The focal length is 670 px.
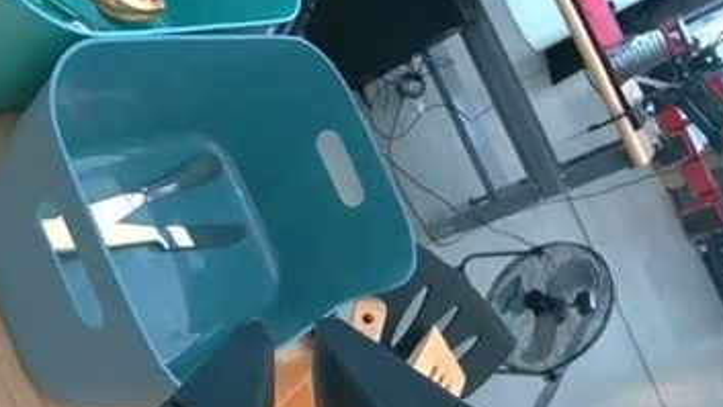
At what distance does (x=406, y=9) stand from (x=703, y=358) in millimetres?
3455

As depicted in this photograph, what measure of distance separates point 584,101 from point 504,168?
1.416ft

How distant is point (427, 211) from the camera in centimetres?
299.1

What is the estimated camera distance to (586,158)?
2678 millimetres

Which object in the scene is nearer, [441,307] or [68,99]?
[68,99]

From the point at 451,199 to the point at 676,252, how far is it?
2586 millimetres

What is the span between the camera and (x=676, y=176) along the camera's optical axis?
489.6 centimetres

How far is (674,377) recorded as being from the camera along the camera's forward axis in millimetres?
4176

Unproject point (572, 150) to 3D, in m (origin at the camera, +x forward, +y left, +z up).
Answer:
(2.926, -0.840, 0.213)

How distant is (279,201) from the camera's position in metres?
0.53

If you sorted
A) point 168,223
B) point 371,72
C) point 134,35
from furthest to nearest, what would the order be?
point 371,72
point 168,223
point 134,35

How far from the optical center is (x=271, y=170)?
1.730 feet

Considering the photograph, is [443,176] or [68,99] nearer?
[68,99]

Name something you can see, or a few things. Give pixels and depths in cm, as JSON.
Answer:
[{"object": "gold spoon", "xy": [128, 1], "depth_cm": 48.0}]

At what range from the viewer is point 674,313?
4595 millimetres

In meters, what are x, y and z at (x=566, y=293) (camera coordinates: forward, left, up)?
(2.656, -0.749, -0.342)

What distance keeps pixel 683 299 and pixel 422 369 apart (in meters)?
4.83

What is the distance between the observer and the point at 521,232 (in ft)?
10.99
